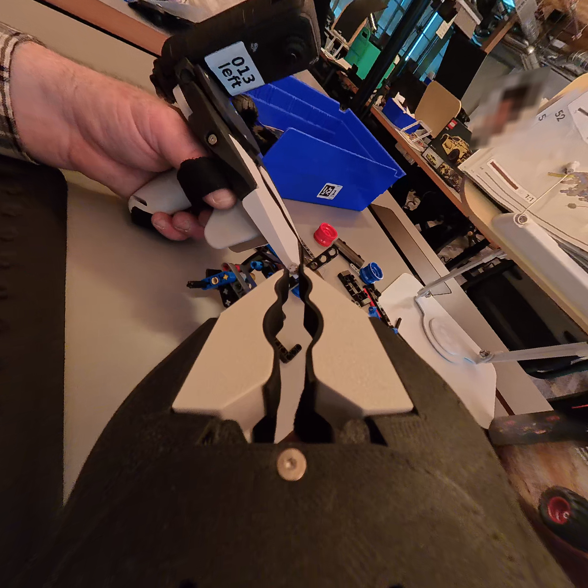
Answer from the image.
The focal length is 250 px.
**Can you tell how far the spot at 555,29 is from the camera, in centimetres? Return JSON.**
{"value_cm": 472.6}

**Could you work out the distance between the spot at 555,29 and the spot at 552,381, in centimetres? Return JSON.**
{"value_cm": 688.1}

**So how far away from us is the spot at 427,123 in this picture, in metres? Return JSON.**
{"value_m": 1.777}

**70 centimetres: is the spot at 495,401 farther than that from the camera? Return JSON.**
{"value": false}

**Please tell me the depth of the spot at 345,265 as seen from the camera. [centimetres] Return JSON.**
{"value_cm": 37.7}

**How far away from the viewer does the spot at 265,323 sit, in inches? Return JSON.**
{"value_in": 3.6}

